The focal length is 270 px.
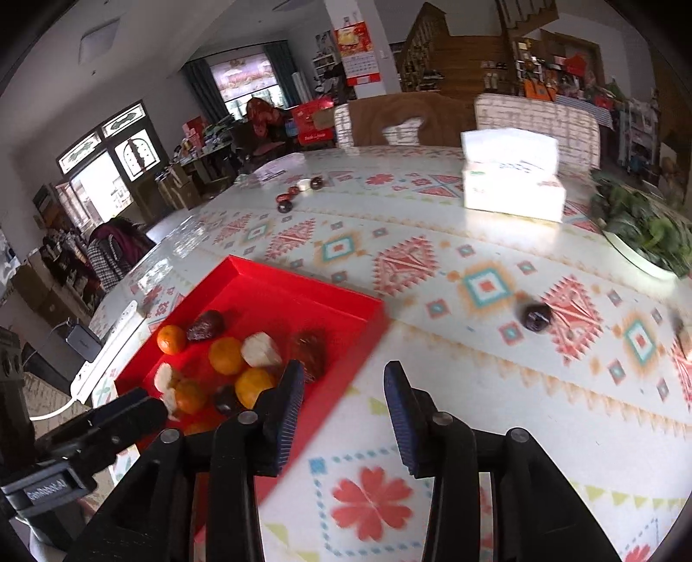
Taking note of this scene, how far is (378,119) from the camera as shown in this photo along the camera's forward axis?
29.27 inches

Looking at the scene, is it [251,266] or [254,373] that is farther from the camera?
[251,266]

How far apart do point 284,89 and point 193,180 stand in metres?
3.477

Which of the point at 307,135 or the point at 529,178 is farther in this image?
the point at 307,135

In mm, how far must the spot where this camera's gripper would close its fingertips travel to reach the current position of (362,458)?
80

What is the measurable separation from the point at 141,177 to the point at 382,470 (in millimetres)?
5488

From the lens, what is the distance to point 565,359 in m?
0.153

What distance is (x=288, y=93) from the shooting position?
16.244 ft

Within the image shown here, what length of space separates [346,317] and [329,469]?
0.445 feet

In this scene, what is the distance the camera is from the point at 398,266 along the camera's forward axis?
11.02 inches

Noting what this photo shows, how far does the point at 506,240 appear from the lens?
0.859 feet

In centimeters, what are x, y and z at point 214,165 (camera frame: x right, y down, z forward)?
(-201.4, -210.1, 347.6)

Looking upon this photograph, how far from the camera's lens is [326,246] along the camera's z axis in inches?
13.56

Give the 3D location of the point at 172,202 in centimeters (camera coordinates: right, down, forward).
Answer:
(-288.3, -164.8, 365.6)

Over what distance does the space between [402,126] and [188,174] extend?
4.232 meters

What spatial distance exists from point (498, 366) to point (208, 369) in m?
0.270

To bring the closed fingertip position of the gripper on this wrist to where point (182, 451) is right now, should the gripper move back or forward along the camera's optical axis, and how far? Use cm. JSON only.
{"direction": "back", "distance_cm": 7.0}

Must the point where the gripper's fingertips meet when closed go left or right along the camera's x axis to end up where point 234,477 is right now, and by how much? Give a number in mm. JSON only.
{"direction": "left", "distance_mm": 28}

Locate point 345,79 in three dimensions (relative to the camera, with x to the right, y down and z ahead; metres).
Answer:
(0.039, -2.235, 2.031)

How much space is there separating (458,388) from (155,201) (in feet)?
17.476

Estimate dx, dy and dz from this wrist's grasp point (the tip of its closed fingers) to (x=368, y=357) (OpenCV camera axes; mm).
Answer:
(21, 11, 82)

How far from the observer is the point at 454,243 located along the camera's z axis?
11.09 inches

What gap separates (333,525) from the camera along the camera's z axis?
0.417 ft

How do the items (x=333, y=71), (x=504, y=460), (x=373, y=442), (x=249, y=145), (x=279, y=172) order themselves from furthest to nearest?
(x=249, y=145) → (x=333, y=71) → (x=279, y=172) → (x=373, y=442) → (x=504, y=460)

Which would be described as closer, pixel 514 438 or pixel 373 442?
pixel 514 438

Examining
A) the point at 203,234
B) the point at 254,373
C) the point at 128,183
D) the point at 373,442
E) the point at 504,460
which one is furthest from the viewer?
the point at 128,183

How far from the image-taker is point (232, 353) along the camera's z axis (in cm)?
21.9
